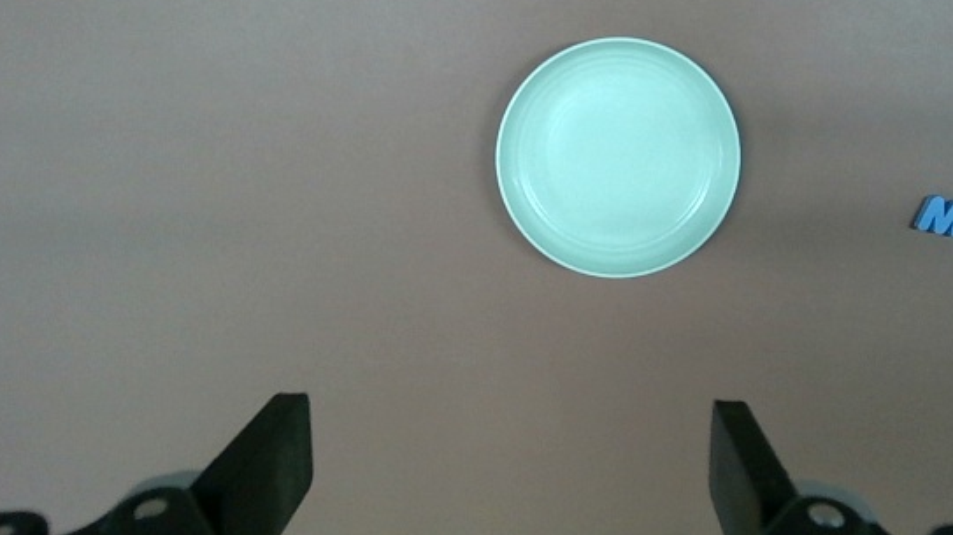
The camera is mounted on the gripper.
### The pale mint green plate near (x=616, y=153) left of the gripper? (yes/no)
no

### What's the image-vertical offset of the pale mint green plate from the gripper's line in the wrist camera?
up by 4.6cm

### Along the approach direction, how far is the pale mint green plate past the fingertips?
approximately 41.9cm

